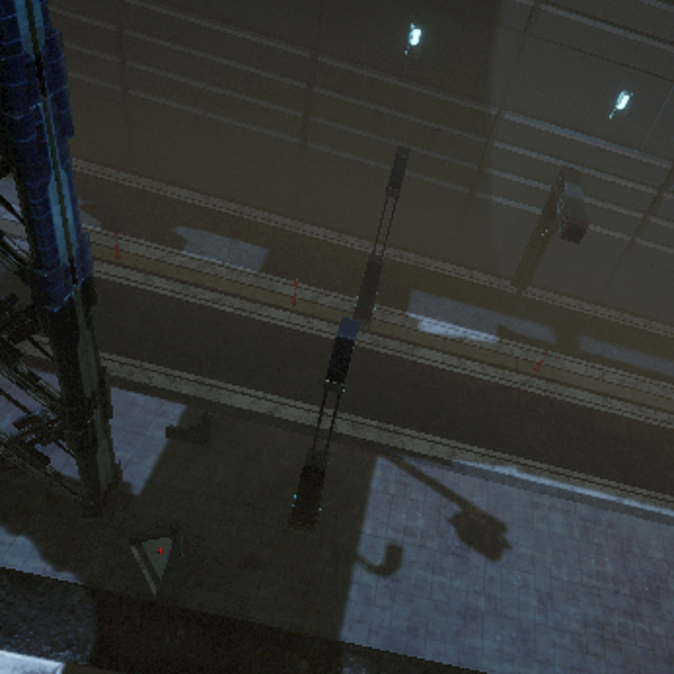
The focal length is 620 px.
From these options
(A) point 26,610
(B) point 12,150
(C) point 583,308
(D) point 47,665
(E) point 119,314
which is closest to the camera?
(B) point 12,150

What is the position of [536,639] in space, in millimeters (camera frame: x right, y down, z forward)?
(4519, 6839, 13231)

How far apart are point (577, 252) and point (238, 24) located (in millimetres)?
13491

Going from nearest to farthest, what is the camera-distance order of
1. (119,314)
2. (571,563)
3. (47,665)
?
1. (47,665)
2. (571,563)
3. (119,314)

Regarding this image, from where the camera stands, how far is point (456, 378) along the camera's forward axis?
18998 millimetres

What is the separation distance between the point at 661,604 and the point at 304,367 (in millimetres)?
11386

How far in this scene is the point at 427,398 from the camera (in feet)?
59.7

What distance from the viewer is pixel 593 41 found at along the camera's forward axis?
17.6 meters

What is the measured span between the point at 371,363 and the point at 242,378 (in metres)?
3.83

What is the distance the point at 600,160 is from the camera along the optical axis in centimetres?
1959

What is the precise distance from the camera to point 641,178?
1961 centimetres

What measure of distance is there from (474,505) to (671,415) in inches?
336

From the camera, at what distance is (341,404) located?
1756 centimetres

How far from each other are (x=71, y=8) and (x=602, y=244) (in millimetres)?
18658

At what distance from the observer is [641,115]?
18634mm

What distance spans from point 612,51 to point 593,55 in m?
0.55

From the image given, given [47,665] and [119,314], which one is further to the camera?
[119,314]

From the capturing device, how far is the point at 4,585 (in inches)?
523

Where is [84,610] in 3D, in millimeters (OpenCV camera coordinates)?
(-4988, 5571, 13211)

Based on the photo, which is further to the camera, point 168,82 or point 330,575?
point 168,82

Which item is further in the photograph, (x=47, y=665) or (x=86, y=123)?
(x=86, y=123)

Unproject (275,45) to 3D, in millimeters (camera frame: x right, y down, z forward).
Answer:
(-1707, -8841, 19958)

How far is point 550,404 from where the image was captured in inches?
740
